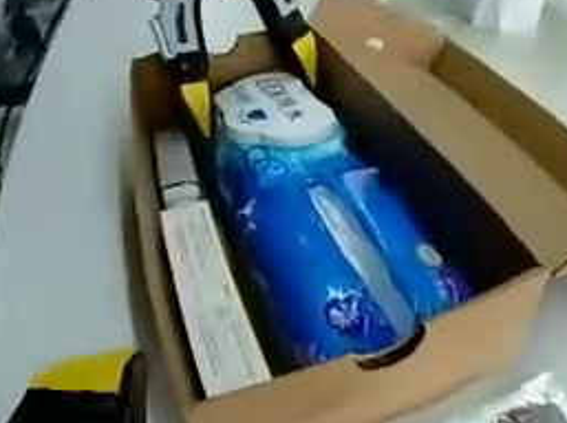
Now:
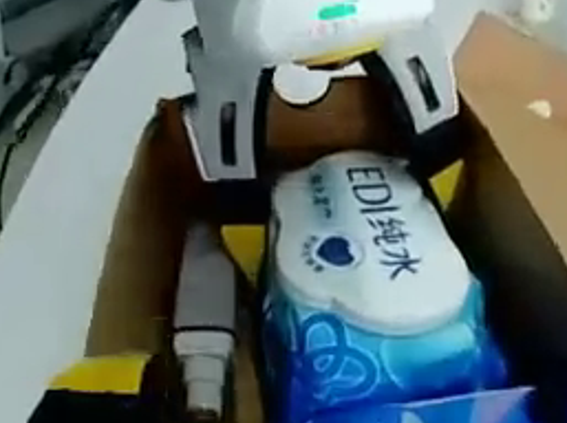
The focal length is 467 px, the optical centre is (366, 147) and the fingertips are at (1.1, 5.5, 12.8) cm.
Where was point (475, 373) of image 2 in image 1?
[345, 163]
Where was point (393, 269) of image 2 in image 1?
[291, 117]
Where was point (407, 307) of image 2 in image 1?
[301, 131]
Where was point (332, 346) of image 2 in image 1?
[263, 158]
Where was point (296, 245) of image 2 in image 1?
[234, 115]
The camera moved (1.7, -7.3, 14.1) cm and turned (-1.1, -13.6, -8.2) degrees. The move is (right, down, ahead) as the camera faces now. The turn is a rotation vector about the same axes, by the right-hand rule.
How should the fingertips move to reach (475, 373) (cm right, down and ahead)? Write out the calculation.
In image 1: (345, 163)
Lens distortion: too large to triangulate
Depth: about 15.0 cm
Right of the camera: about 3.9 cm
Down from the camera: about 8.1 cm
Offset = (right, down, depth) - fingertips = (3.9, 8.1, 15.0) - (1.1, 5.5, 12.8) = (2.8, 2.6, 2.2) cm
Between the fingers? no
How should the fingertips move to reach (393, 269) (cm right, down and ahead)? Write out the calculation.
In image 1: (291, 117)
Lens distortion: small
With the camera's turn undone = (291, 117) rotated by (1.1, 13.6, 8.2) degrees = (408, 106)
Shift in y = 106 - 269 = -163 px
Pixels from centre = 106 - 147 = -41 px
Depth = (focal length * move down - pixels from centre * move ahead) / shift = (467 * (-7.3) - (-41) * 14.1) / (-163) = (-3409.1 - (-578.1)) / (-163) = -2831 / (-163) = 17.4 cm
Right of the camera: about 1.1 cm
Down from the camera: about 4.7 cm
Offset = (right, down, depth) - fingertips = (1.1, 4.7, 17.4) - (1.1, 5.5, 12.8) = (0.0, -0.8, 4.6) cm
Between the fingers? no
